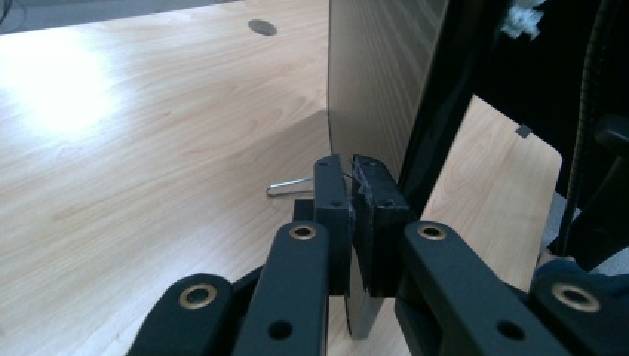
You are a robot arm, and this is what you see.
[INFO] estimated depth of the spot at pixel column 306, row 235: 0.08 metres
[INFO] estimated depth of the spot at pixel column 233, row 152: 0.34 metres
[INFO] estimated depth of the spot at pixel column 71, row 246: 0.24 metres
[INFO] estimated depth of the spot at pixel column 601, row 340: 0.05 metres
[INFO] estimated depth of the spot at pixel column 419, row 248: 0.07 metres
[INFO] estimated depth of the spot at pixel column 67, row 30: 0.39 metres
